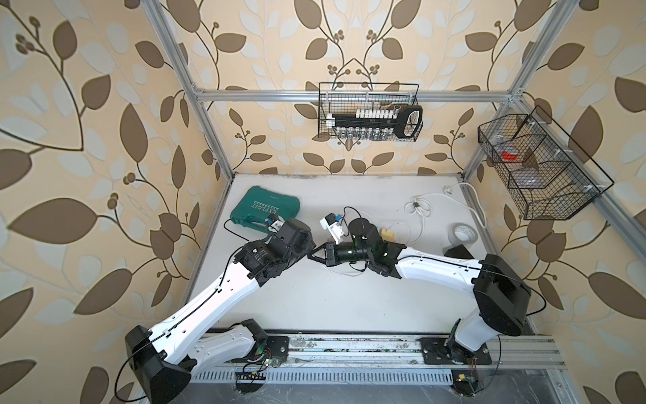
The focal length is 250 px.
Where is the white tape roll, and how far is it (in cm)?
(459, 233), 100.8 cm
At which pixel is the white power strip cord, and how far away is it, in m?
(464, 192), 1.181 m
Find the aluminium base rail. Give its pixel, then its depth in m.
(310, 360), 0.739 m
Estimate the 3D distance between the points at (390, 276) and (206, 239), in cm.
81.5
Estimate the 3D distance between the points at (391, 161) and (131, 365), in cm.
109.9
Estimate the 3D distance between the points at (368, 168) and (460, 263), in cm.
78.7
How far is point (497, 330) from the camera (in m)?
0.479
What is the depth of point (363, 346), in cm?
76.3
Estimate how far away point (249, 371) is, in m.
0.741
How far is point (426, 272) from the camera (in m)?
0.536
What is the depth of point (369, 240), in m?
0.606
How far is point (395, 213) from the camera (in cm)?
108.3
